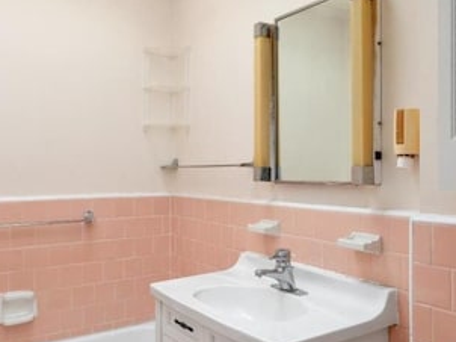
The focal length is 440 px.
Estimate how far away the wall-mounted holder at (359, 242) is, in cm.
153.9
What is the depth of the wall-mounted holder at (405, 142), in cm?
139.9
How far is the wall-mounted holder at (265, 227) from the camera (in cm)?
195.3
